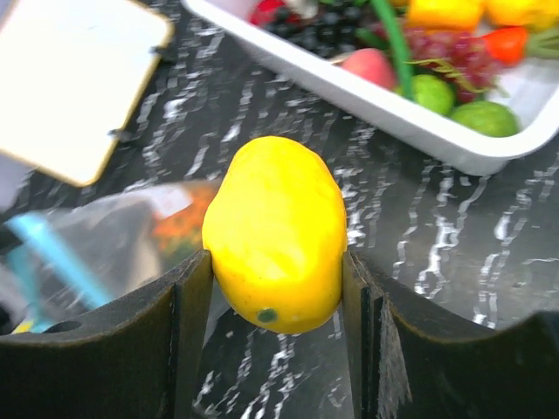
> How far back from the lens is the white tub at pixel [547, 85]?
About 411 millimetres from the camera.
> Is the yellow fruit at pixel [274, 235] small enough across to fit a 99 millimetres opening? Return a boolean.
true
